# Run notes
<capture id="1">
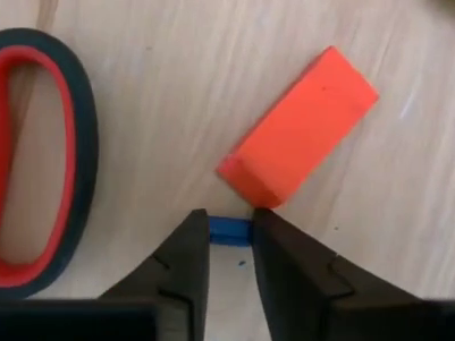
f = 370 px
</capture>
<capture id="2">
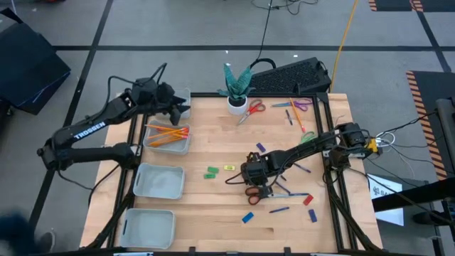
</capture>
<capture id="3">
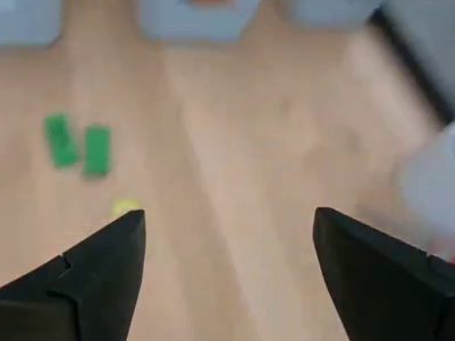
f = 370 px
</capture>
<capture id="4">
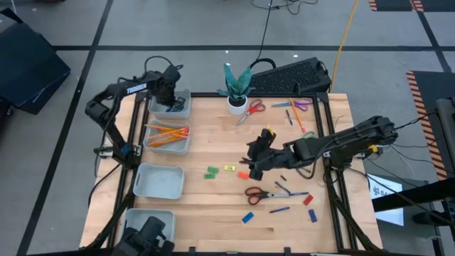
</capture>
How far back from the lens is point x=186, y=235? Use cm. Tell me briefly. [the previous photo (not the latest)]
Maybe 30.0cm.

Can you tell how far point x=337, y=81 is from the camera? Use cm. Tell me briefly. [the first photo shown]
Somewhere near 9.9cm.

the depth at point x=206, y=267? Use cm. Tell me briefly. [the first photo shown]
Its depth is about 8.0cm.

